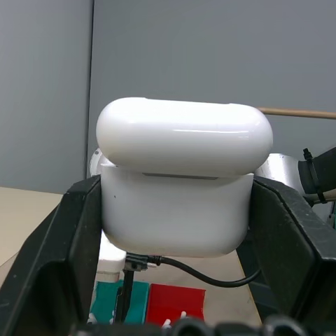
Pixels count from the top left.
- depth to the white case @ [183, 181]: 8.7cm.
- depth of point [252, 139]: 7.6cm.
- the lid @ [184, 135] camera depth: 7.5cm.
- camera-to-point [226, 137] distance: 7.5cm.
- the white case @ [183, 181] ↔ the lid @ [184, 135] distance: 1.8cm.
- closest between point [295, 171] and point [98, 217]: Point [98, 217].
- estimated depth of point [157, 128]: 7.4cm.
